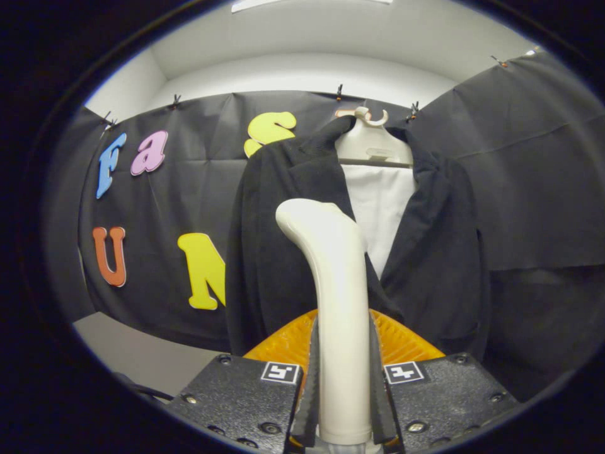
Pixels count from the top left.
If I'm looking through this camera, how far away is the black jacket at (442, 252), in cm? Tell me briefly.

The black jacket at (442, 252) appears at a camera distance of 24.3 centimetres.

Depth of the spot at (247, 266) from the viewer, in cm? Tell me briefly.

Looking through the camera, the spot at (247, 266) is about 28.8 centimetres away.

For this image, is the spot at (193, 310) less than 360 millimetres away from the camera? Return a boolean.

false

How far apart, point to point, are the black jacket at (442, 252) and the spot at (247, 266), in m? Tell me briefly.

The black jacket at (442, 252) and the spot at (247, 266) sit about 0.290 metres from each other.

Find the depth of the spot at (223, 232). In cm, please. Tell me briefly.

Measured from the camera, the spot at (223, 232) is 63.8 centimetres away.

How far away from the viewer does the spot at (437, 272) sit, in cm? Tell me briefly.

The spot at (437, 272) lies at roughly 24.0 centimetres from the camera.

